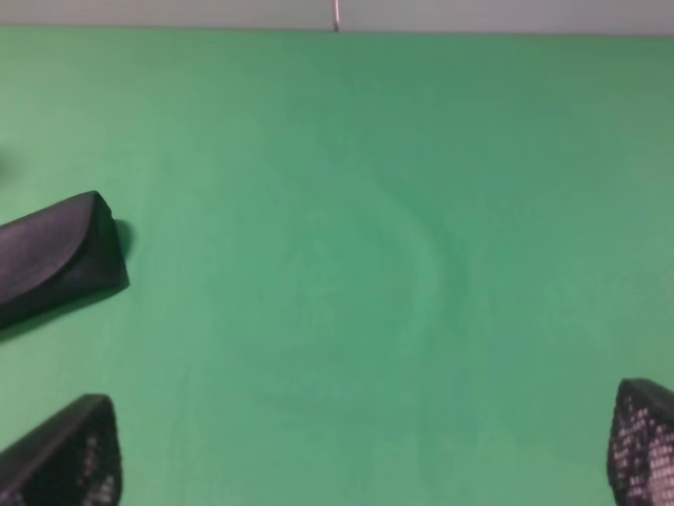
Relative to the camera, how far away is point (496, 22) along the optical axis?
646 millimetres

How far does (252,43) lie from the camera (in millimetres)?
651

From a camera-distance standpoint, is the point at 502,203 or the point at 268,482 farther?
the point at 502,203

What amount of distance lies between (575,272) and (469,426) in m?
0.146

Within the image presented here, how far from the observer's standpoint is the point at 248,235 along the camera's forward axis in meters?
0.487

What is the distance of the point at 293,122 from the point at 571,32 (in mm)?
303

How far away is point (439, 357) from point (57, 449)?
1.150ft

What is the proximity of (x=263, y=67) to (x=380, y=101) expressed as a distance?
12.5 centimetres

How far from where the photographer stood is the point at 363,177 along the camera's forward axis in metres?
0.522

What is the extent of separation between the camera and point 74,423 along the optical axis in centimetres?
8.6

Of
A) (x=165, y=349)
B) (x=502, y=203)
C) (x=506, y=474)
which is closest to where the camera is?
(x=506, y=474)

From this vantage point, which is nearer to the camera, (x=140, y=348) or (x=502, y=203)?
(x=140, y=348)

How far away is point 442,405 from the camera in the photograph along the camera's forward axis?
393 millimetres

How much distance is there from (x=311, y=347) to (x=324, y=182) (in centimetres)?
15.5

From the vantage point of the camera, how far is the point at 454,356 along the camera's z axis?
1.358ft

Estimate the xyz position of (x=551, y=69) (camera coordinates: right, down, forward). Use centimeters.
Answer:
(20.0, -17.4, 61.0)

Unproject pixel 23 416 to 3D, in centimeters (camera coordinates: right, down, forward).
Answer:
(-19.4, 10.0, 39.8)

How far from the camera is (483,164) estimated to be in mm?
529

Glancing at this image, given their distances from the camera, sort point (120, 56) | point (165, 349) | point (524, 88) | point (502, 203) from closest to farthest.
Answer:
point (165, 349) → point (502, 203) → point (524, 88) → point (120, 56)

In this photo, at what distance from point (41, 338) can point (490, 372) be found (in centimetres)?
29.6

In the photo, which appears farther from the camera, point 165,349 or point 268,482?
point 165,349

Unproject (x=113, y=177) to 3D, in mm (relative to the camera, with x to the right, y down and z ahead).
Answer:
(-186, -63, 532)

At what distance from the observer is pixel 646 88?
1.932 ft
